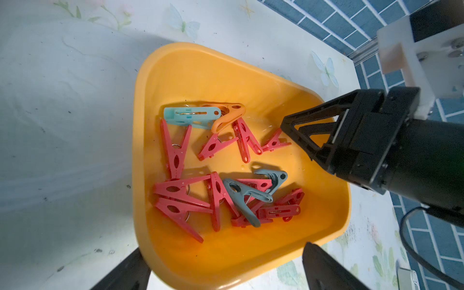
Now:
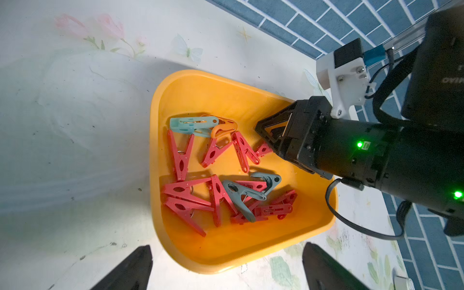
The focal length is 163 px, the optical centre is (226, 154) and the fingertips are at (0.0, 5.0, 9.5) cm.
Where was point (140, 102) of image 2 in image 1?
[126, 83]
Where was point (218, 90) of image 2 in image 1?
[219, 69]
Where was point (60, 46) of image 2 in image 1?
[23, 11]
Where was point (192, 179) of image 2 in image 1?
[189, 177]
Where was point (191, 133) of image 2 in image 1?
[188, 124]
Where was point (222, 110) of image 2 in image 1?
[225, 97]
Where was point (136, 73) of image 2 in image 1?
[121, 48]
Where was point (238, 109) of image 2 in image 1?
[243, 95]
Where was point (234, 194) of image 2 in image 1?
[236, 195]
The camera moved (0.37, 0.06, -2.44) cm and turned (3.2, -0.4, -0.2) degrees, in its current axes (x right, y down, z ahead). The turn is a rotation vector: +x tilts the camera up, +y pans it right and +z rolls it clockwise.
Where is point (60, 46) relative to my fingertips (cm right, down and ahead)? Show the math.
Match in image 1: (23, 11)
Lens distortion: small
Corrected for the turn = (23, 11) rotated by (-3.2, 0.4, 0.2) degrees = (35, 27)
Shift in x = 35 - 60 = -25 px
Pixels from centre = 35 - 226 = -191 px
Depth = (focal length * move right - pixels from centre * move ahead) / shift = (163 * 0.37 - (-191) * (-2.44)) / (-25) = (60.31 - 466.04) / (-25) = -405.73 / (-25) = 16.2 cm
Right of the camera ~ -16.5 cm
Down from the camera ~ -10.2 cm
Offset = (right, down, depth) - fingertips = (-16.5, -10.2, 16.2) - (0.0, 5.0, 9.5) = (-16.5, -15.2, 6.7) cm
If I closed now, would that point be between the fingertips? no
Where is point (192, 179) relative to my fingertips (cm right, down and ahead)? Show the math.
Match in image 1: (189, 177)
Lens distortion: small
Corrected for the turn = (189, 177) rotated by (-3.2, 0.4, 0.2) degrees = (190, 186)
Shift in y = 186 - 179 = 7 px, too small to triangulate
Depth ~ 18.4 cm
Right of the camera = (x - centre x) * depth / focal length = (192 - 226) * 18.4 / 163 = -3.8 cm
Down from the camera = (y - centre y) * depth / focal length = (179 - 154) * 18.4 / 163 = 2.8 cm
Offset = (right, down, depth) - fingertips = (-3.8, 2.8, 18.4) - (0.0, 5.0, 9.5) = (-3.8, -2.2, 8.9) cm
If I closed now, would that point be between the fingertips? no
